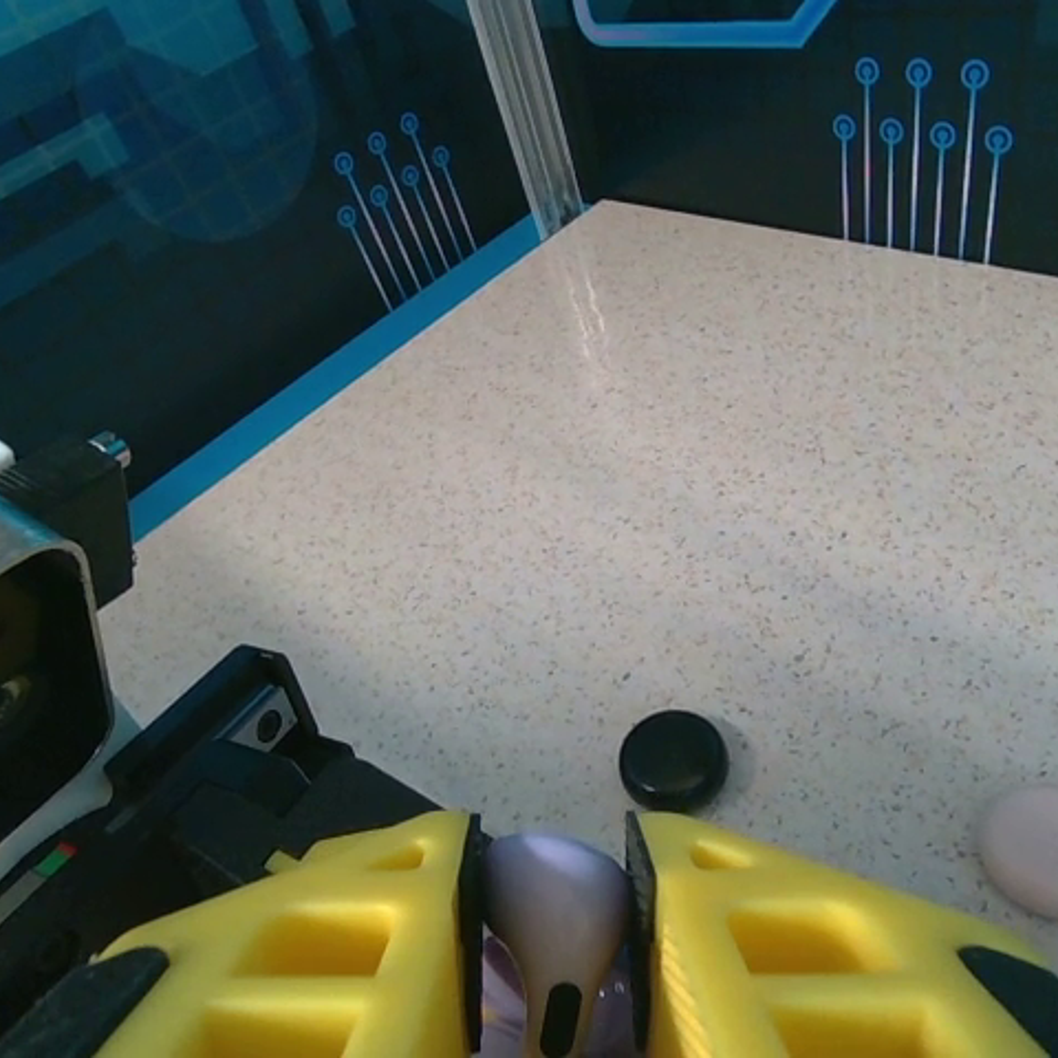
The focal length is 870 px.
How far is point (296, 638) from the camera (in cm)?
52.9
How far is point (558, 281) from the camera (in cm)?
75.0
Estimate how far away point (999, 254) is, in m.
0.591
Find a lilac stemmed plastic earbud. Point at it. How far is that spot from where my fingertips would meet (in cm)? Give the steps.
Where the fingertips would meet: at (556, 858), depth ≈ 9.3 cm
Lilac stemmed plastic earbud: at (556, 893), depth ≈ 8.3 cm
Ahead = object depth - fingertip depth = 8.3 - 9.3 = -1.0 cm
Right of the fingertips ≈ 0.0 cm
Down from the fingertips ≈ 0.0 cm
Straight-line distance = √(ahead² + right² + down²) = √((-1.0)² + 0.0² + 0.0²) = 1.0 cm
